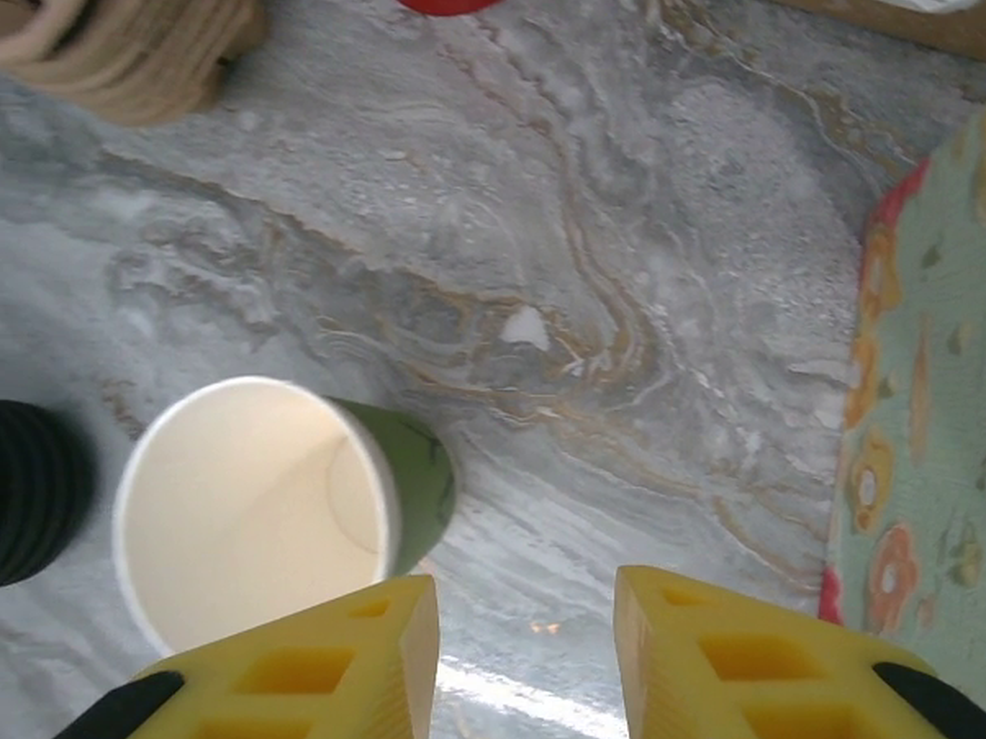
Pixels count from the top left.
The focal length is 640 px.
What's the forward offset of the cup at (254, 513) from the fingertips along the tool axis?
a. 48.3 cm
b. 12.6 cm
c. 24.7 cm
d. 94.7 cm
b
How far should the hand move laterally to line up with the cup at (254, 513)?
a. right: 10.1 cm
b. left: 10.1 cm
b
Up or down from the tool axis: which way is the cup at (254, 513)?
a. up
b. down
b
